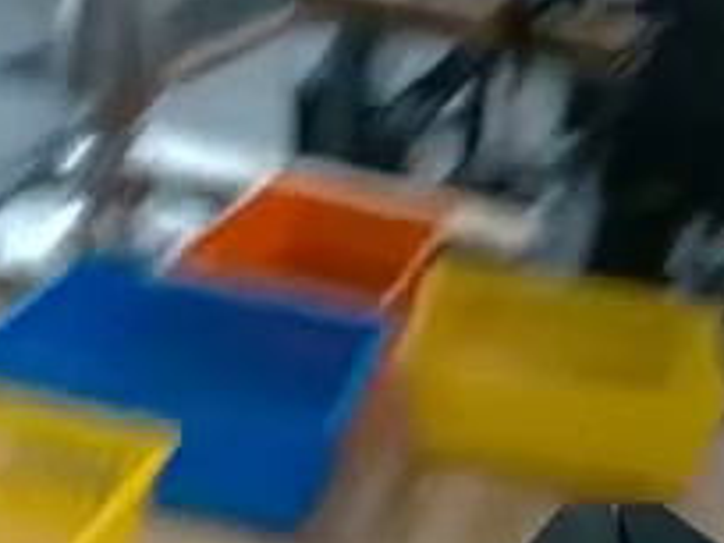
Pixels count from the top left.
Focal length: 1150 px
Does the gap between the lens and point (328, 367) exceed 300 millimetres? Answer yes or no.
Yes

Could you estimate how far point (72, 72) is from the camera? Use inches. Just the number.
24.8

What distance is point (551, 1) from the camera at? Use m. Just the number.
1.730

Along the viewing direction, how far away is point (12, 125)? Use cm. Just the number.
358.1

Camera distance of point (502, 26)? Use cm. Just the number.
173.0

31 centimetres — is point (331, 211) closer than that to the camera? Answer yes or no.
No

